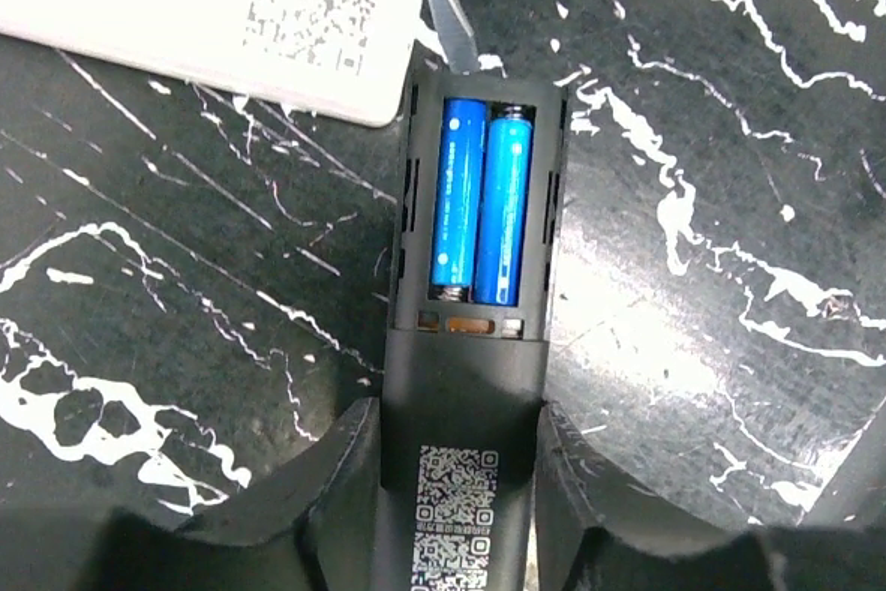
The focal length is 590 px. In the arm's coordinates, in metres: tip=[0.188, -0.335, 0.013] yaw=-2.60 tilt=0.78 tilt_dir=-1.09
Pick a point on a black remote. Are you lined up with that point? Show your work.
Black remote: pixel (459, 575)
Going straight down, the gripper lands at: (456, 414)
Error right in the picture ~ 0.000 m
Error up in the picture ~ -0.033 m
Picture right, in the arm's axes = (cos(yaw), sin(yaw)) = (cos(-2.60), sin(-2.60)) = (-0.857, -0.516)
Picture up, in the arm's axes = (-sin(yaw), cos(yaw)) = (0.516, -0.857)
Move = error right * picture right + error up * picture up = 0.000 * (-0.857, -0.516) + (-0.033) * (0.516, -0.857) = (-0.017, 0.028) m
Goal = tip + move = (0.188, -0.335) + (-0.017, 0.028) = (0.171, -0.307) m
Length of the move = sqrt((-0.017)**2 + 0.028**2) = 0.033 m
Lined up (within 0.02 m)? 0.033 >= 0.02, so no
